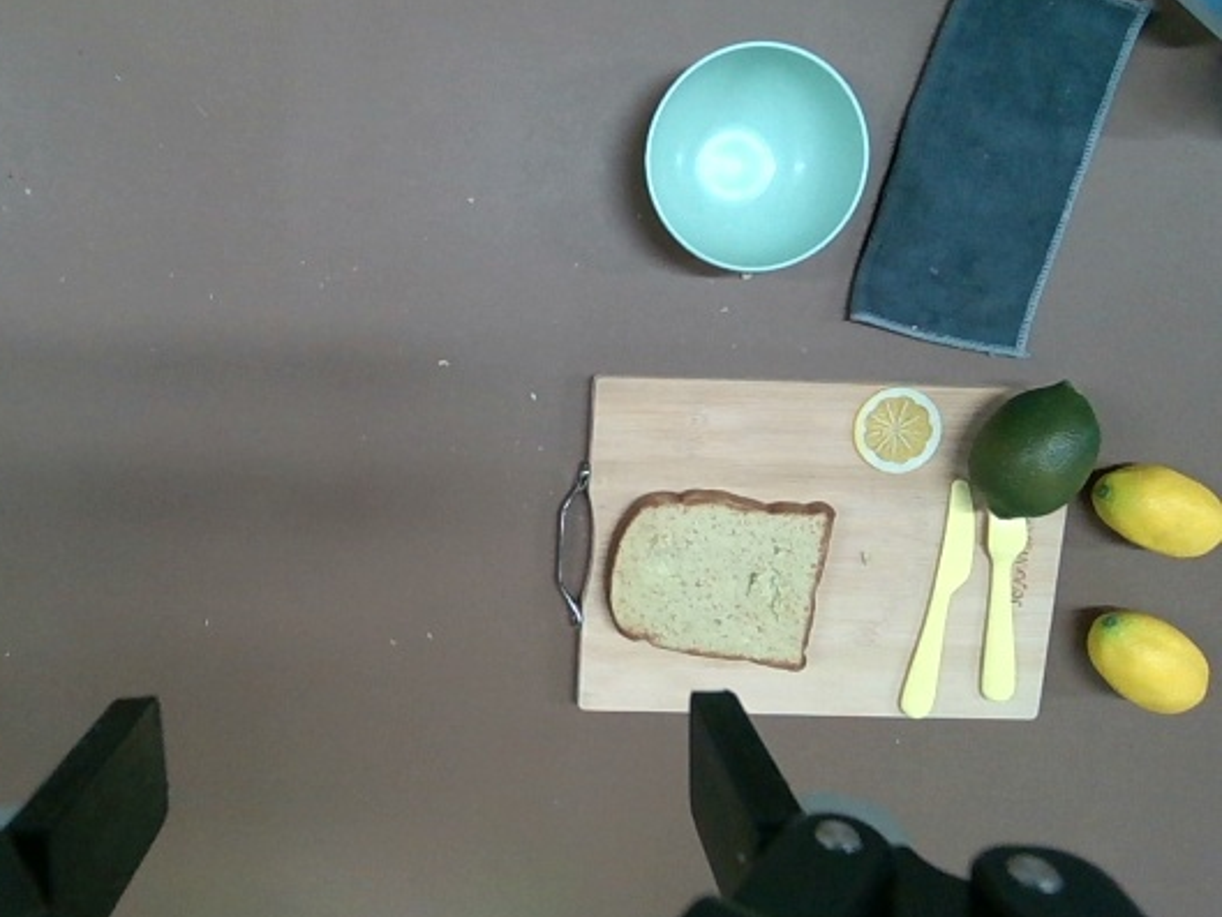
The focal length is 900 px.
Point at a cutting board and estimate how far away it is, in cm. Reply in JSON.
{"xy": [772, 442], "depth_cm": 59.3}
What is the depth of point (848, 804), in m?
0.64
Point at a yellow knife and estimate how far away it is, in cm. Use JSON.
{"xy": [957, 550], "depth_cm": 60.4}
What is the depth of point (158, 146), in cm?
57.2
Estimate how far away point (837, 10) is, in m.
0.56
